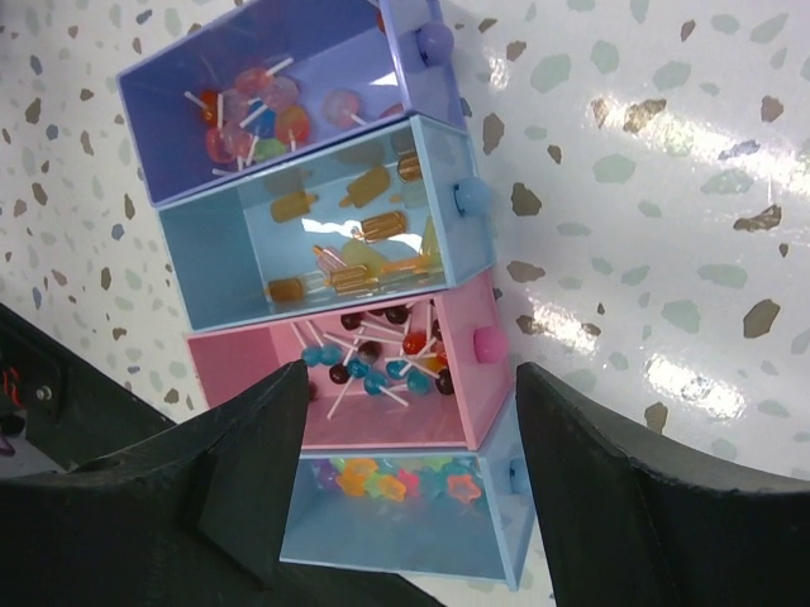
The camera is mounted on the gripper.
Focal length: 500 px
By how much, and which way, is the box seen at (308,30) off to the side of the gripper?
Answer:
Left: 0.057m.
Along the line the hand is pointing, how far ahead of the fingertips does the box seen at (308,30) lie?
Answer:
0.205m.
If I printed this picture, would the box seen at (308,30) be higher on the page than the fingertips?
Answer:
Yes.
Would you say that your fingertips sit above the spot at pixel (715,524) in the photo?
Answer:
Yes.
